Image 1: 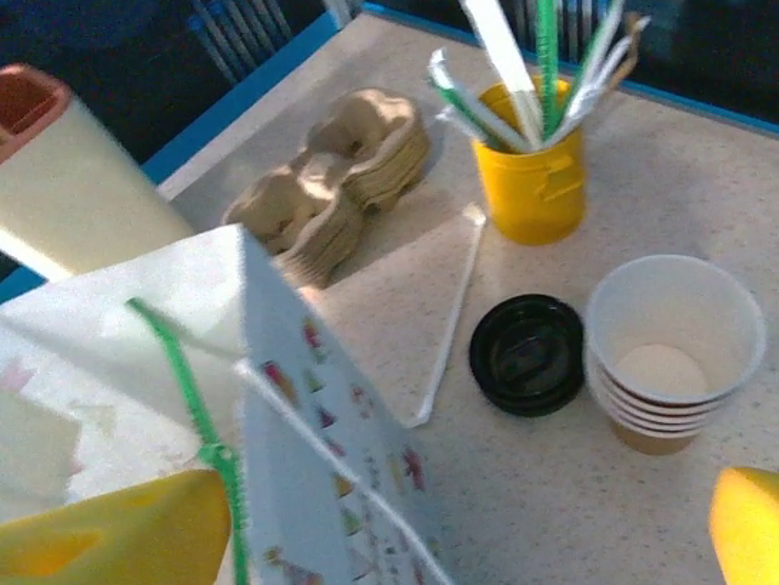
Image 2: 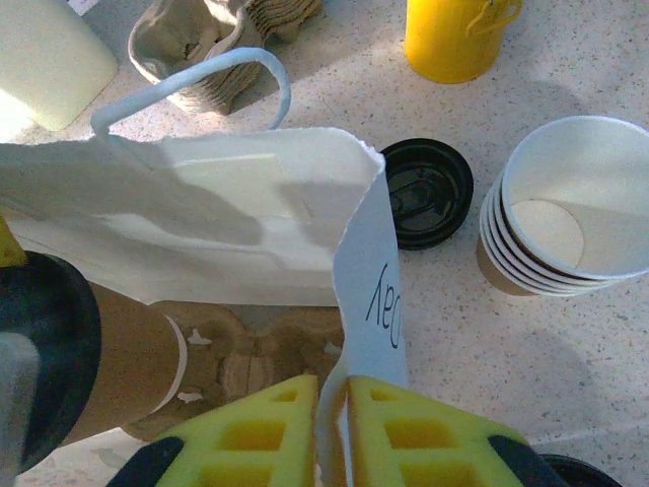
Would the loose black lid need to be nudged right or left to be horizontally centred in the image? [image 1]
left
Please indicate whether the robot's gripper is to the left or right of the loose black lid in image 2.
left
